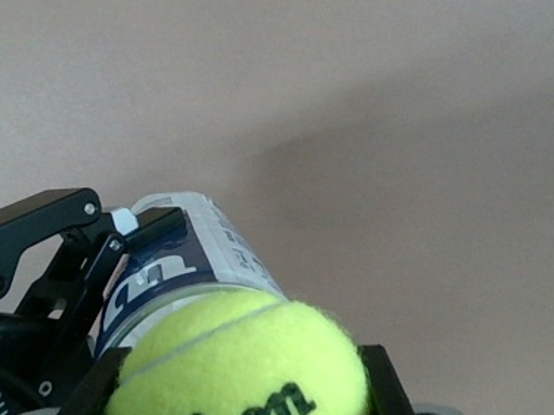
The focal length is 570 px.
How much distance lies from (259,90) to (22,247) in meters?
0.243

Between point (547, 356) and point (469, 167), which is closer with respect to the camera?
point (469, 167)

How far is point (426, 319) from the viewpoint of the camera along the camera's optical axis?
441mm

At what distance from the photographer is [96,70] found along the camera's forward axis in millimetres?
422

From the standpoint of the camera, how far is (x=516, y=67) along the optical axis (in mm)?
375

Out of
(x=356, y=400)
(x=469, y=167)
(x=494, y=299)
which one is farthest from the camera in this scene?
(x=494, y=299)

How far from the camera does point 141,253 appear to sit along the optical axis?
21.9 centimetres

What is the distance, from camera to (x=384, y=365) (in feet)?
0.470

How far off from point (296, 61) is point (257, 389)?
313 millimetres

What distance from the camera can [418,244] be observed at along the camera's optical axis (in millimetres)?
423

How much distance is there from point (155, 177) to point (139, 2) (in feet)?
0.430

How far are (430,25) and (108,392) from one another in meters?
0.320

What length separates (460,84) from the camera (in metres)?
0.384

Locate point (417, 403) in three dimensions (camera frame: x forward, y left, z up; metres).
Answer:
(0.464, -0.111, -0.155)

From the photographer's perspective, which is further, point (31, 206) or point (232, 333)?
point (31, 206)

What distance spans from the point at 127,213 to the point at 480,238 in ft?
0.909

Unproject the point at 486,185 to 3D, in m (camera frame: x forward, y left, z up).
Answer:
(0.402, -0.148, 0.016)

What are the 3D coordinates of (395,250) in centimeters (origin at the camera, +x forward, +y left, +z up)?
(42.8, -8.8, -3.1)

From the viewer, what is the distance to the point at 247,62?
1.322 ft

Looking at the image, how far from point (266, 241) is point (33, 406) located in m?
0.261

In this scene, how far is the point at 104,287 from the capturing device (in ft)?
0.719

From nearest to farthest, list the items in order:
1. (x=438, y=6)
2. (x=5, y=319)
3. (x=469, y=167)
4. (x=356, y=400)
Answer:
(x=356, y=400) → (x=5, y=319) → (x=438, y=6) → (x=469, y=167)

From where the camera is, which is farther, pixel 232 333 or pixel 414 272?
pixel 414 272
